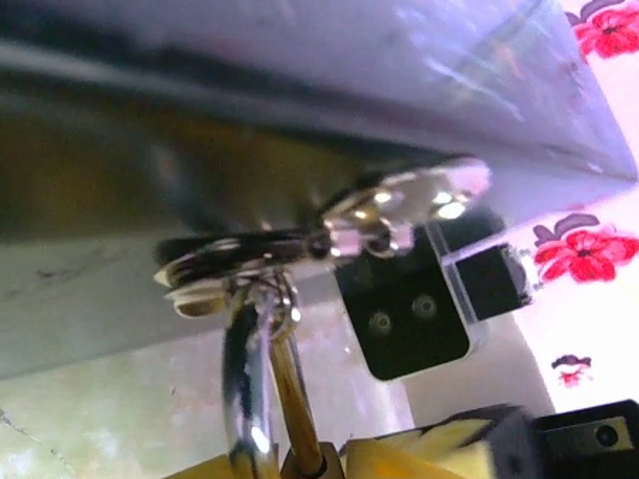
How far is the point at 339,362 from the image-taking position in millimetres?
321

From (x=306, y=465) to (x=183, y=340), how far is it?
13.3cm

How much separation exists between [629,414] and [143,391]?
15.1cm

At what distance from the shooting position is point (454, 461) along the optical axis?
122mm

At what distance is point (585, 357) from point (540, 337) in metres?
0.05

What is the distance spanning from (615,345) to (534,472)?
553 mm

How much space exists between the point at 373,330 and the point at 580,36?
682 mm

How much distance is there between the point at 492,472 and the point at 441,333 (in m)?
0.05

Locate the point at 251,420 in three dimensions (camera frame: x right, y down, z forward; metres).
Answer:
(-0.007, 0.020, 0.060)

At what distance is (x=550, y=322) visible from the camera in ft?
2.17

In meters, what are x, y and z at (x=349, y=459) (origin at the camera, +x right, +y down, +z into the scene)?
(0.004, 0.033, 0.081)

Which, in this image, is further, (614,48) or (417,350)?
(614,48)

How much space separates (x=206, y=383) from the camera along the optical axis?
0.698 feet

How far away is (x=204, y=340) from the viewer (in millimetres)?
218

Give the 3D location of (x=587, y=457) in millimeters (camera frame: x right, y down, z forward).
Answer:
(78, 64, 161)

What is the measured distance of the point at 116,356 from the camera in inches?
6.95

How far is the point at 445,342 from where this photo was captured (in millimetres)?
164

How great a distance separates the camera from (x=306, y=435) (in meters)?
0.08

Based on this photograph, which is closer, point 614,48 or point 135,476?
point 135,476

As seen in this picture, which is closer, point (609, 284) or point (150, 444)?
point (150, 444)

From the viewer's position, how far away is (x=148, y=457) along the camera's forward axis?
0.586 ft

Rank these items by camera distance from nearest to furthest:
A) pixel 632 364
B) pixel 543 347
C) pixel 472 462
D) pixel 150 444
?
pixel 472 462
pixel 150 444
pixel 632 364
pixel 543 347

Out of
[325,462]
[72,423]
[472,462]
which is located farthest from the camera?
[72,423]
